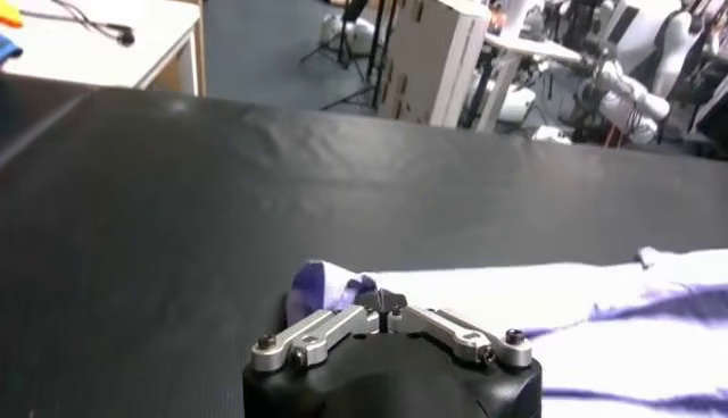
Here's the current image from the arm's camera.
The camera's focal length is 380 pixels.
checking depth order, point <526, 133> or point <416, 118> nearer the camera?
Comparing how far point <526, 133> and point <416, 118> are from the camera, the nearer is point <416, 118>.
checking depth order, point <488, 209> or point <639, 373> nearer the camera?
Comparing how far point <488, 209> and point <639, 373> are from the camera, the nearer is point <639, 373>.
checking depth order, point <440, 124> or point <199, 248> nearer the camera?
Comparing how far point <440, 124> and point <199, 248> are from the camera, the nearer is point <199, 248>.
Does point <425, 84> sit beyond the 2 ft mark from the camera?
yes
Please estimate how far point <425, 84> lies from point <488, 209>.
The vector from point <425, 84> to point <488, 209> has a length of 3.6 ft.
